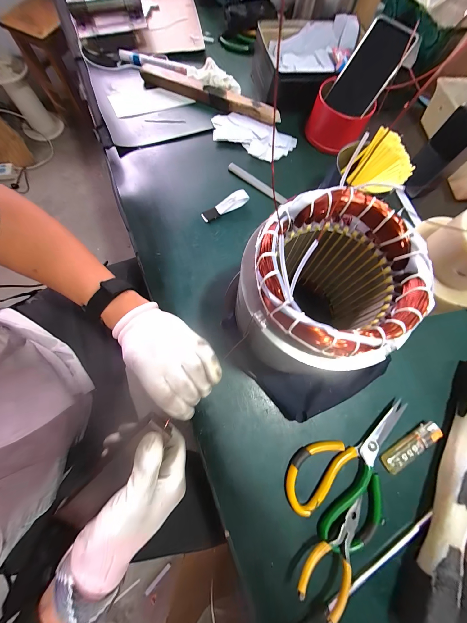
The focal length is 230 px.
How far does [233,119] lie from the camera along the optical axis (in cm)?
44.8

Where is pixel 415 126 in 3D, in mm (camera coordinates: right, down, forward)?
(424, -431, 542)

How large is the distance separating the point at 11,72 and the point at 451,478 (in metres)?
2.192

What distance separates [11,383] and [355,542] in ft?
1.417

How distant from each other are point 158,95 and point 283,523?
73.9 cm

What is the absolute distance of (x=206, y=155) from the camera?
42.4cm

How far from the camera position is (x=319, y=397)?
29.2 cm

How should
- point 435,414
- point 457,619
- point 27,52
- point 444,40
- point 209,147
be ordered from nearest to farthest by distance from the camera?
point 457,619 → point 435,414 → point 209,147 → point 444,40 → point 27,52

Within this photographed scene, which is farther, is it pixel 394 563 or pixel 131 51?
pixel 131 51

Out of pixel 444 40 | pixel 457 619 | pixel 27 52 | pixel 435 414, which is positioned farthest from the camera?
pixel 27 52

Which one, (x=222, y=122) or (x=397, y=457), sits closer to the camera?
(x=397, y=457)

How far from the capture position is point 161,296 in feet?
1.142

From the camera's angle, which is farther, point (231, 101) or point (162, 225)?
point (231, 101)

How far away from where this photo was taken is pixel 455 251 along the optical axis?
0.772 ft

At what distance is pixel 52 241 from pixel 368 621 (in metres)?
0.563

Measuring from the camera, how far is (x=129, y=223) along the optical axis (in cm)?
38.0

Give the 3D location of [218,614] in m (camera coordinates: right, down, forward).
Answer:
(-0.033, 0.651, 0.499)

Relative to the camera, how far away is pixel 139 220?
1.249 feet

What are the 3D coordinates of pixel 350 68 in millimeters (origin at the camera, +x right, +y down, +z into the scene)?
(201, -419, 400)

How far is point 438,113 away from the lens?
1.499 feet

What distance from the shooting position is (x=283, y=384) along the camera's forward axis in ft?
0.965

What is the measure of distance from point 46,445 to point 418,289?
0.399m

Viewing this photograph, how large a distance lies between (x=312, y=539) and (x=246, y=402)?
166 mm
